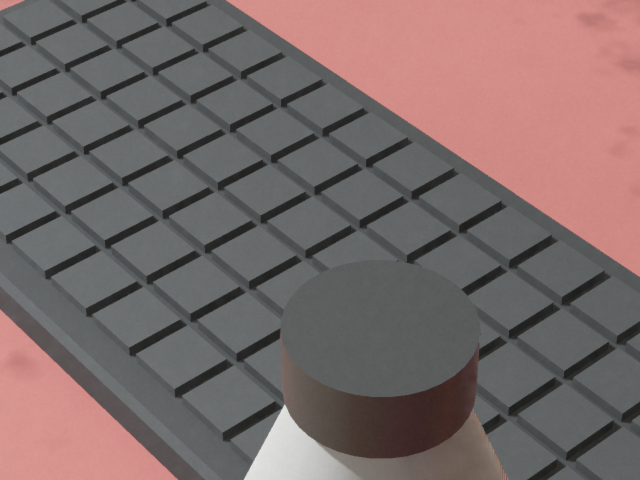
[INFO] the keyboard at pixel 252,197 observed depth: 47.6 centimeters
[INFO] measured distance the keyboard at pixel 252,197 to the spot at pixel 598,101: 12.5 centimeters
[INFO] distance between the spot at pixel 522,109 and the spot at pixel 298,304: 28.3 centimeters
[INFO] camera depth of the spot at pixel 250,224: 46.9 centimeters
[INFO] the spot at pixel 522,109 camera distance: 53.5 centimeters
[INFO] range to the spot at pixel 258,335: 43.4 centimeters
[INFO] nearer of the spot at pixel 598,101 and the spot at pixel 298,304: the spot at pixel 298,304
